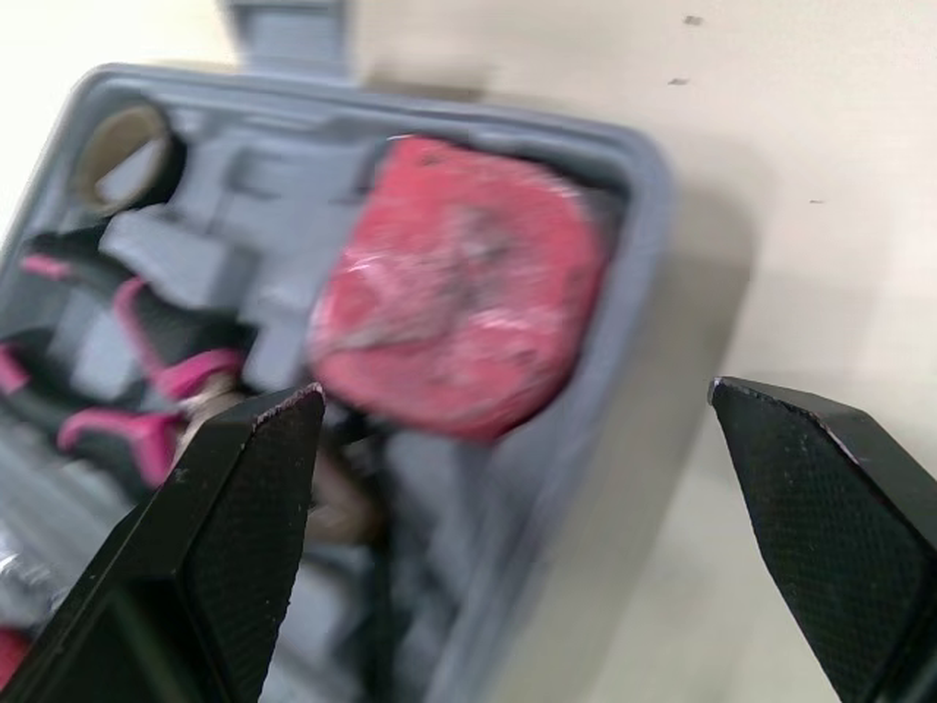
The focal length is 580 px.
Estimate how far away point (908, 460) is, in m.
0.066
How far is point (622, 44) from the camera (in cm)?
12.1
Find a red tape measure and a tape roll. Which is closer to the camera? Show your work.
Red tape measure: at (453, 286), depth: about 11.0 cm
Tape roll: at (120, 148), depth: about 17.9 cm
Comparison: 11.0 < 17.9
Closer: red tape measure
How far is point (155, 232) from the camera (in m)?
0.155
